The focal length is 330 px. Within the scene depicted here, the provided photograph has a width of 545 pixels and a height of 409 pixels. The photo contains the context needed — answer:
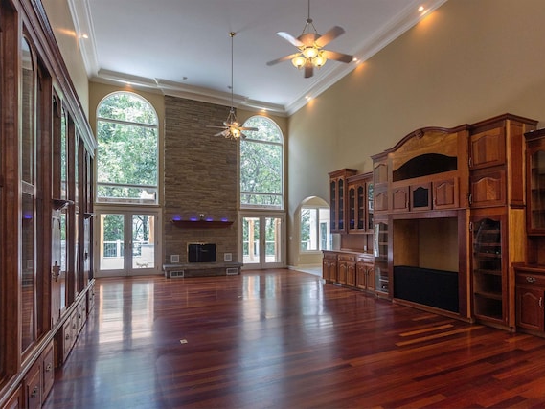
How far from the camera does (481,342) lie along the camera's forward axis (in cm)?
397

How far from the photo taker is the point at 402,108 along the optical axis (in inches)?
274

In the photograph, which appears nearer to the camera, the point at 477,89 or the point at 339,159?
the point at 477,89

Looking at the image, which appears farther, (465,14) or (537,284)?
(465,14)

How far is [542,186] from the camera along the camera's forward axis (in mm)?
4369

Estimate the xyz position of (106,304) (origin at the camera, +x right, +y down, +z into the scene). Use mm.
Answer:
(-3082, 1853, 6058)

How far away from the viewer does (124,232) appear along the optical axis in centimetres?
994

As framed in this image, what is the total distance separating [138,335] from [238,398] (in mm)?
2185

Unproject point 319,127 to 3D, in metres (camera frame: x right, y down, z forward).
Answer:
(1.46, -2.38, 10.12)

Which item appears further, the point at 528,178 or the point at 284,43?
the point at 284,43

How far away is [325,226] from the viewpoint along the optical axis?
480 inches

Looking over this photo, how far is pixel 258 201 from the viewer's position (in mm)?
11812

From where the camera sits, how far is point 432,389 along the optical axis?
2793 mm

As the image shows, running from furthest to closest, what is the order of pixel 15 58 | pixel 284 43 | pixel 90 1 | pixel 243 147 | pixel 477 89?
pixel 243 147, pixel 284 43, pixel 90 1, pixel 477 89, pixel 15 58

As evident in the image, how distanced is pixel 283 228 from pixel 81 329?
807 cm

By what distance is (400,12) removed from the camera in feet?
21.9

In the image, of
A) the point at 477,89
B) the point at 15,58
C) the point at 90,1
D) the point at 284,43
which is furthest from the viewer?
the point at 284,43

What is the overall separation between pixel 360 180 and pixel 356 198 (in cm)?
45

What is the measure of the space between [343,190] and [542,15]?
4815 mm

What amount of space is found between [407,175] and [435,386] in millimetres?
4266

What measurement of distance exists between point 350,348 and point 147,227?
8.12m

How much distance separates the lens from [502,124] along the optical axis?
444 centimetres

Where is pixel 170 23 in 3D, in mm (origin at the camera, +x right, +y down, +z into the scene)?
(-2234, -3983, 7169)
